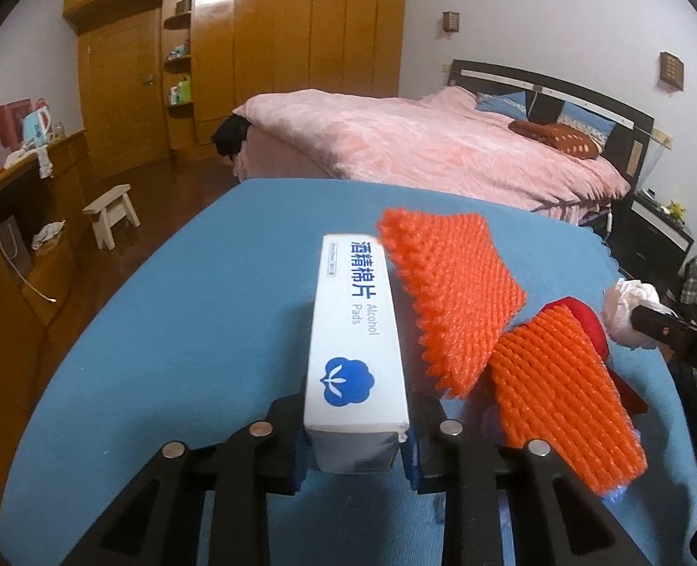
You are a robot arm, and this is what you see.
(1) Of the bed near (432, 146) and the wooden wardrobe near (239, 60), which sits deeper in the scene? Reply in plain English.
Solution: It's the wooden wardrobe.
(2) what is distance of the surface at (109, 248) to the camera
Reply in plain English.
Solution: The camera is 1.21 m from the surface at (109, 248).
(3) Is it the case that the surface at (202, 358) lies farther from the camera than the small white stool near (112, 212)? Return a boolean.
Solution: false
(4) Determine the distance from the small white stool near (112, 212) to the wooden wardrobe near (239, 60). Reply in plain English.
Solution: About 1.88 m.
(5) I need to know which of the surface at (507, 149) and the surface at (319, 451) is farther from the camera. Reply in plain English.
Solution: The surface at (507, 149) is more distant.
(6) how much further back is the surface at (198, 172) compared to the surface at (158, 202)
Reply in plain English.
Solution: About 0.46 m further away.
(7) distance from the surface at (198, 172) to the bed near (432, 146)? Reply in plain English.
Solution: It's about 2.22 m.
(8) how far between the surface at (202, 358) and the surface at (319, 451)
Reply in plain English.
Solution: The distance is about 0.13 m.
